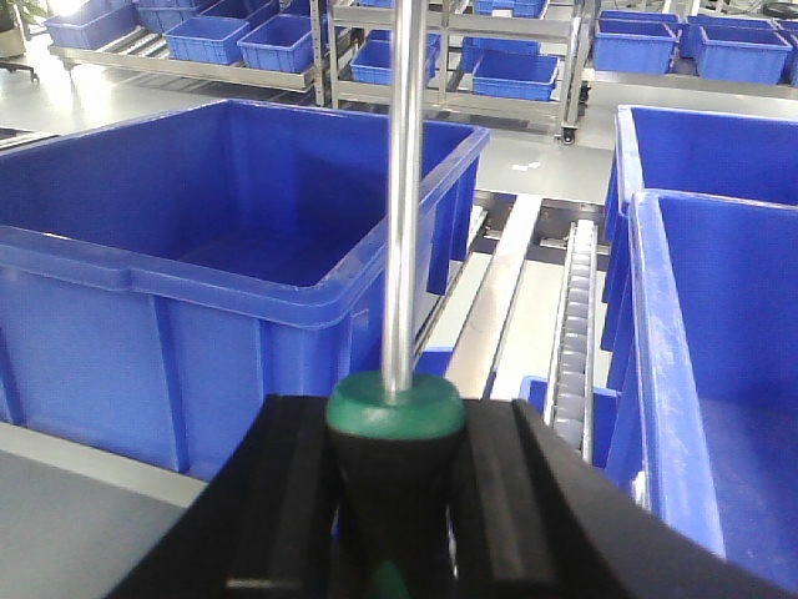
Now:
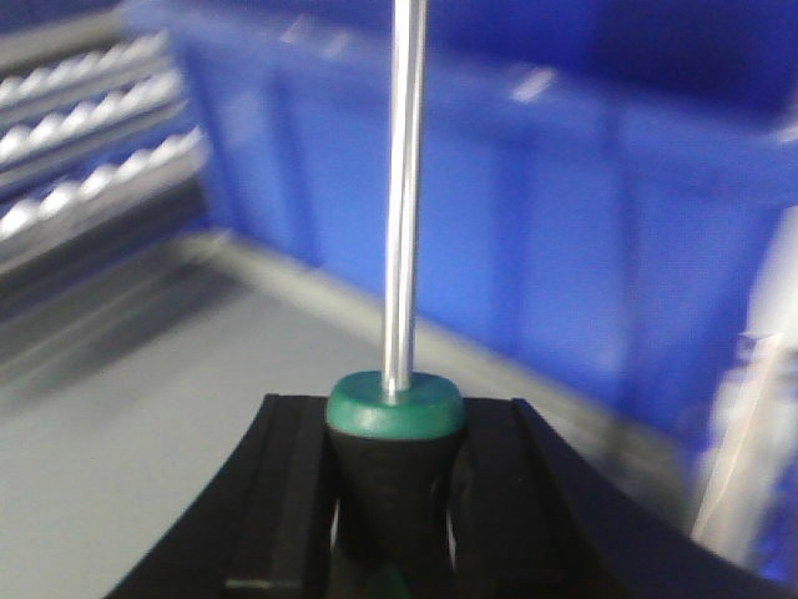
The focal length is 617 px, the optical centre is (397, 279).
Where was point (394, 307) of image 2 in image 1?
moved
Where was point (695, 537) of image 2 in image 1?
hidden
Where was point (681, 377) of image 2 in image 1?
hidden
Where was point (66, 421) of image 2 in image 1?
out of view
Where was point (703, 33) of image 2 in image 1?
[360, 197]
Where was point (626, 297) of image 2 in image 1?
[241, 397]
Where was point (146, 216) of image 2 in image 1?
out of view
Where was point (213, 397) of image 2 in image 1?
out of view
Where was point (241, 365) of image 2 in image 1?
out of view
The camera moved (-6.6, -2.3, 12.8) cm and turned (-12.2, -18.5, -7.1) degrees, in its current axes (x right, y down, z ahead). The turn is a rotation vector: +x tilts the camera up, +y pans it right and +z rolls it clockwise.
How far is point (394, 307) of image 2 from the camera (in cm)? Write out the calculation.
Match in image 1: it moved, so can't triangulate
Estimated depth ≈ 10.0 cm
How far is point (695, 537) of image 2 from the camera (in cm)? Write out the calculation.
Match in image 1: hidden, so can't triangulate
Estimated depth ≈ 25.5 cm
